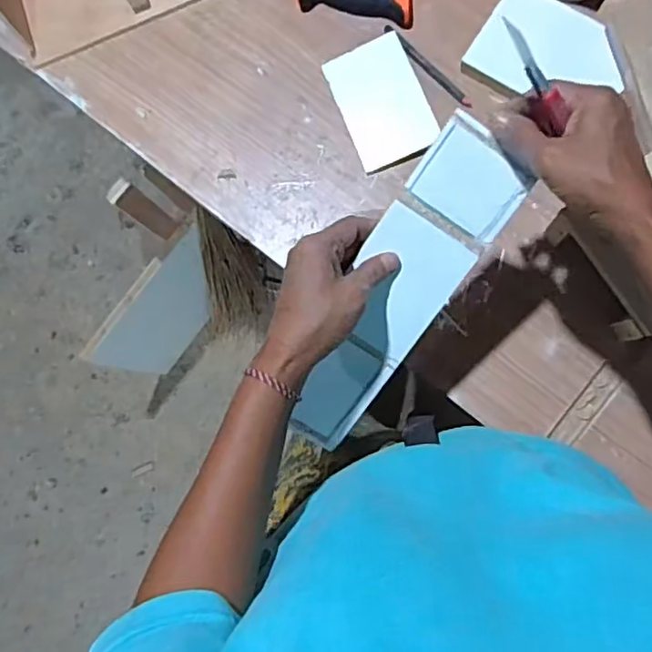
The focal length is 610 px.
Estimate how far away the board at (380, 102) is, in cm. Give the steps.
Opposite edges: (356, 47), (407, 160)
Actual size ≈ 12.0 cm
Size in the image = √((407 − 356)² + (160 − 47)²) = 124 px
Distance from the camera = focal length × actual size ÷ size in the image = 610 × 12.0 ÷ 124 = 59.0 cm
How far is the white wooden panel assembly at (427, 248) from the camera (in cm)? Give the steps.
Opposite edges: (496, 145), (297, 430)
Actual size ≈ 25.1 cm
Size in the image = √((496 − 297)² + (430 − 145)²) = 348 px
Distance from the camera = focal length × actual size ÷ size in the image = 610 × 25.1 ÷ 348 = 44.0 cm
